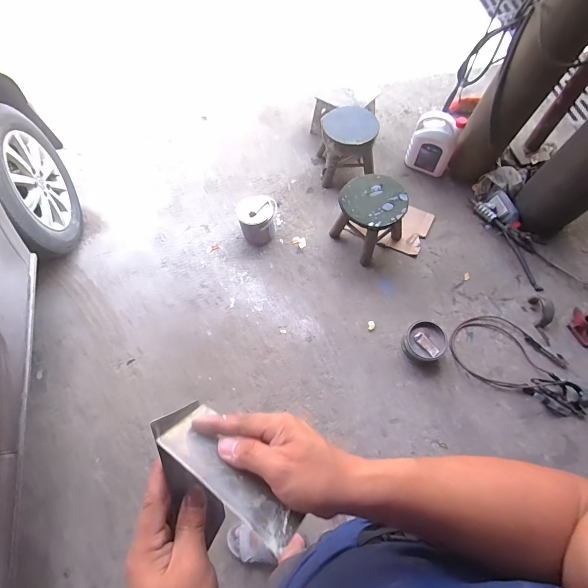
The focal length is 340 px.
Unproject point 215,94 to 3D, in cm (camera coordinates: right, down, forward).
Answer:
(-53.6, -135.9, 230.7)

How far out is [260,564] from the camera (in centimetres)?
110.3

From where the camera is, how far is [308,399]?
1293mm

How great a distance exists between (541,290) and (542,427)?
597 millimetres

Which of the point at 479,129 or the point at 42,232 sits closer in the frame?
the point at 42,232

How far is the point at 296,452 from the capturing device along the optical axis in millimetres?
274

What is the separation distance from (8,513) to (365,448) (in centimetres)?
107.5

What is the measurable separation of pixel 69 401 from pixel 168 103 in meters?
1.917

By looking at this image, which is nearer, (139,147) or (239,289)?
(239,289)

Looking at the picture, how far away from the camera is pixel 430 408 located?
1.323 meters

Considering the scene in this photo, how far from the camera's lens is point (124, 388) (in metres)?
1.372

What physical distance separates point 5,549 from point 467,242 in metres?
1.983

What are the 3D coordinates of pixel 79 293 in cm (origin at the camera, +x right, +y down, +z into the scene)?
(-99.5, -0.3, 157.7)

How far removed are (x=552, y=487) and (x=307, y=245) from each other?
1.401 m

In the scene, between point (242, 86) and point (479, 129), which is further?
point (242, 86)

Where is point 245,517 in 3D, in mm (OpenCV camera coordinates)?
(-35, 161, 244)

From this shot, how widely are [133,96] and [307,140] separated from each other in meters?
1.198

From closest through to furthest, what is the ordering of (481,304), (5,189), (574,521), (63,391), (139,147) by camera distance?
(574,521), (5,189), (63,391), (481,304), (139,147)

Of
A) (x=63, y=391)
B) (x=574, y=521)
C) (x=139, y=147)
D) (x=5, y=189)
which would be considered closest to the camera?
(x=574, y=521)

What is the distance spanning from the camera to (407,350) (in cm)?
133.4

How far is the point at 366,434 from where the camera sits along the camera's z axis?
49.11 inches

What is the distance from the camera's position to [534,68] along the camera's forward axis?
1163mm

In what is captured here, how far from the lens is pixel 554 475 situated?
0.297m
